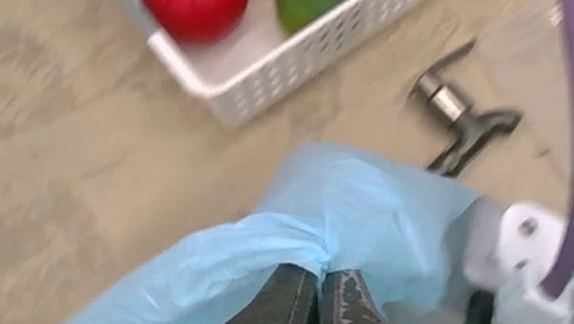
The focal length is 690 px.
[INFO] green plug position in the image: Not visible.
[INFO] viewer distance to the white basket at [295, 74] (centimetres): 51.5
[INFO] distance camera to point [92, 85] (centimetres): 55.8
